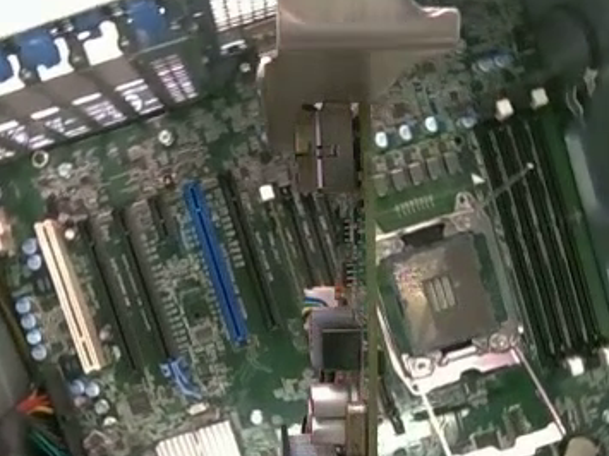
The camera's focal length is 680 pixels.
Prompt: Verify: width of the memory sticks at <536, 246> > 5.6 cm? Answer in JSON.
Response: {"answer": false}

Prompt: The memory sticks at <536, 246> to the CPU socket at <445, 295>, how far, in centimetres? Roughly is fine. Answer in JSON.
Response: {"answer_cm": 6}

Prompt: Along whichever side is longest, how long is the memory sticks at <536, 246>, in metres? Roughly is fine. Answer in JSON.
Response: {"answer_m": 0.14}

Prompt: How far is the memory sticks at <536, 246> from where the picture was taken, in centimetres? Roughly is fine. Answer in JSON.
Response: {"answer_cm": 38}

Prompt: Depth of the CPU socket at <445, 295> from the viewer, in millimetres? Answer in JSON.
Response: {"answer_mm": 382}

